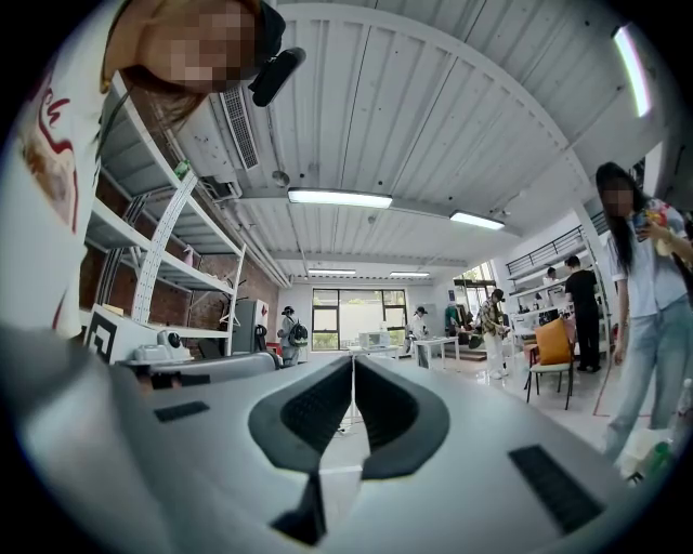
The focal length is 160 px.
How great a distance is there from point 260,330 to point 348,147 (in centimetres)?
262.7

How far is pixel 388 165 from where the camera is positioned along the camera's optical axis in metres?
1.766

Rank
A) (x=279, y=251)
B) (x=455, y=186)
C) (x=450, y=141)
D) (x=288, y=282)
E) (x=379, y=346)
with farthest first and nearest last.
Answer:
(x=288, y=282) > (x=279, y=251) > (x=379, y=346) > (x=455, y=186) > (x=450, y=141)

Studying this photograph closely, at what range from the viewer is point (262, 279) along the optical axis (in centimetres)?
398.9

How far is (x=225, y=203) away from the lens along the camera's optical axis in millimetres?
1756

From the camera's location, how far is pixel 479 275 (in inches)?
218.30

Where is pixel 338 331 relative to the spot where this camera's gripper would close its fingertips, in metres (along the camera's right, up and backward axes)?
(-0.452, -1.817, -5.188)

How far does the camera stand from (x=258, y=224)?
2.781 metres

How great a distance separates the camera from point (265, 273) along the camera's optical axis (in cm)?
420.6

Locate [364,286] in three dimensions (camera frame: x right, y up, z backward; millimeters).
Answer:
(435, -358, -5710)

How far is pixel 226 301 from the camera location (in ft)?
7.126

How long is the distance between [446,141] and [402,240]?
7.441ft

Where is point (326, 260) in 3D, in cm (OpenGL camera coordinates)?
(-62.9, 39.1, -396.0)

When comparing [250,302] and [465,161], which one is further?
[250,302]

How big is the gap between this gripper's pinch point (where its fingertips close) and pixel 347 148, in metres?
2.085

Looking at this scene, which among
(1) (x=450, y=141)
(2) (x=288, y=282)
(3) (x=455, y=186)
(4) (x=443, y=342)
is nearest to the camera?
(1) (x=450, y=141)

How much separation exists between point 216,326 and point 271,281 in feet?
9.312

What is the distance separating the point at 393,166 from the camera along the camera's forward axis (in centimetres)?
178.1

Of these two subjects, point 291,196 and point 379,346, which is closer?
point 291,196

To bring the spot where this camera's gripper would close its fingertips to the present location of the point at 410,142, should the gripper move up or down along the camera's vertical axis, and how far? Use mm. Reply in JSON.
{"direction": "up", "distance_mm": 1543}

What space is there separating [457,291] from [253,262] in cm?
680.5

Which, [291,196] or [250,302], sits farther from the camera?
[250,302]

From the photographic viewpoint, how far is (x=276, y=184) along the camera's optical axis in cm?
198.2

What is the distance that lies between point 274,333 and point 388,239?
4.243 metres

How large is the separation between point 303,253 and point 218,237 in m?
2.636

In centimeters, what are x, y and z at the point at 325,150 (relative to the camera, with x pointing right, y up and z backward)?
(-30.5, 143.1, -158.0)

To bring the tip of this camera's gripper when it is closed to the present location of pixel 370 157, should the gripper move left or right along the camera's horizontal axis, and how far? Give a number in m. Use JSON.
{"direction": "right", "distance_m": 0.229}
